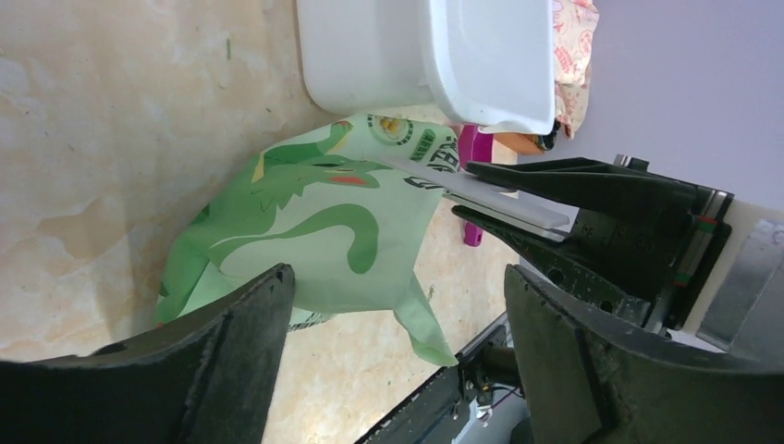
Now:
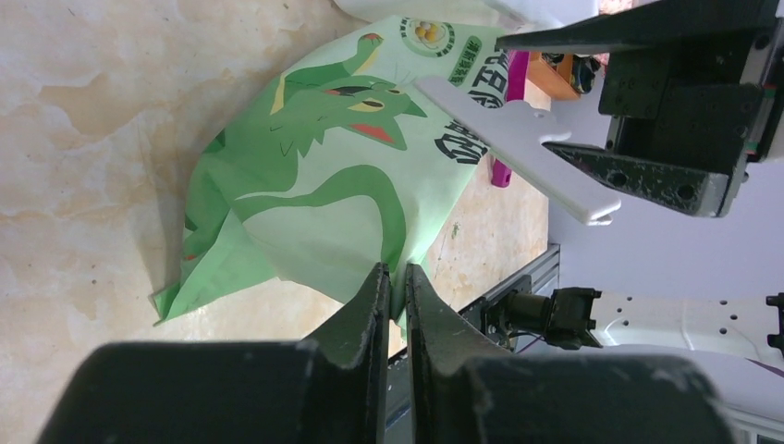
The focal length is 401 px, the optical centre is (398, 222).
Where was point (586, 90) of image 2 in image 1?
[549, 147]
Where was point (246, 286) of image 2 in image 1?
hidden
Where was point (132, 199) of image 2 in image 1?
[121, 312]
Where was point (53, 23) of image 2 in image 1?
[54, 161]
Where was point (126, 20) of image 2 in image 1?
[121, 147]
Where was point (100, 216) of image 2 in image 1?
[89, 334]
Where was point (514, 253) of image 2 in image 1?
[488, 306]
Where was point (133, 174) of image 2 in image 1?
[123, 288]
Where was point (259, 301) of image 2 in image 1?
hidden
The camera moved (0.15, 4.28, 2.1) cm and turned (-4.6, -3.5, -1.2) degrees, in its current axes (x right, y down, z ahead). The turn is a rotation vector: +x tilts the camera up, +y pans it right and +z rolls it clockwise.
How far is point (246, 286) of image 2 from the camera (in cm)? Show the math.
Match in image 1: hidden, so can't triangulate
Estimated depth ≈ 26.3 cm
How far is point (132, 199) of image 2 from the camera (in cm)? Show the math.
Match in image 1: (121, 312)
Lens distortion: small
Without the rotation = (121, 312) rotated by (4.6, 3.5, 1.2) degrees = (158, 271)
Parallax in y = 271 - 199 = 72 px
Pixels from centre = 271 - 222 = 49 px
Depth = (focal length × move down - pixels from centre × move ahead) / parallax = (401 × 4.28 - 49 × 2.1) / 72 = (1716.28 - 102.9) / 72 = 1613.38 / 72 = 22.4 cm
